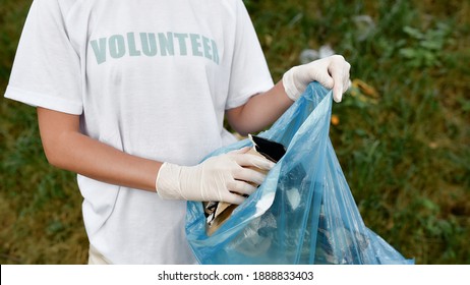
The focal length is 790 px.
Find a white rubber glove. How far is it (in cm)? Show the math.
Location: (213, 178)
Edge pixels: (156, 186), (272, 167)
Apparent size = sqrt((272 - 156)^2 + (186 - 167)^2) = 118 px
True size ≈ 23.0 cm
Depth = focal length * true size / apparent size = 790 * 23.0 / 118 = 154.0 cm
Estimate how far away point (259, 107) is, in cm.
174.1
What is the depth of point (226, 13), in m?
1.633
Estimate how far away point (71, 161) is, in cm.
157.6
